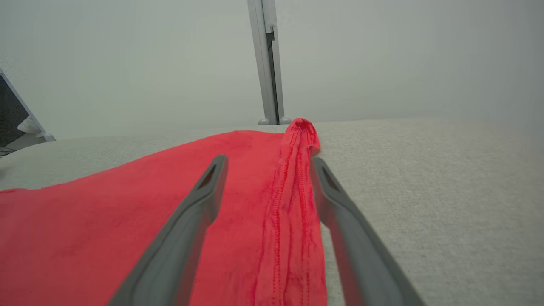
How far from the camera would you say the point near column 293, row 204 is (inches)? Number only.
7.8
Could you estimate how far the point at column 494, row 192 is from the camera (inches)? Number only.
7.5
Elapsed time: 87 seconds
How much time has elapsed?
87 seconds have elapsed.
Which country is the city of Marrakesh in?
Morocco
How far from the camera would you say the point at column 191, row 230 is (inches)? Number only.
2.7
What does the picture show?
Two dark gripper fingers are held over a red cloth with a stitched, bunched edge, lying on a pale surface in front of a whitish wall.
I'd like to know which is nearer the camera: the point at column 440, row 280 or the point at column 304, row 32.
point at column 440, row 280
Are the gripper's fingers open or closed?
Open
